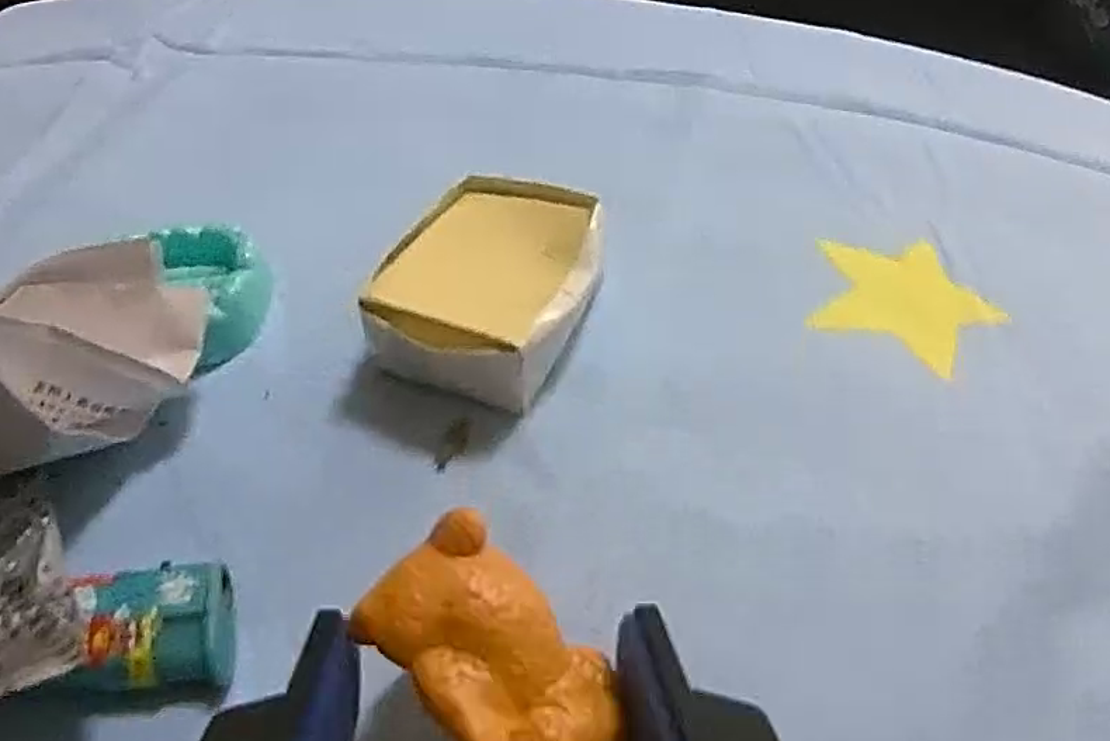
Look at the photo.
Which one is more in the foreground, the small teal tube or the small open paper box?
the small teal tube
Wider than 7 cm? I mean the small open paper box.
no
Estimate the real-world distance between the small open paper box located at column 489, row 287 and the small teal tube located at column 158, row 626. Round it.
9 cm
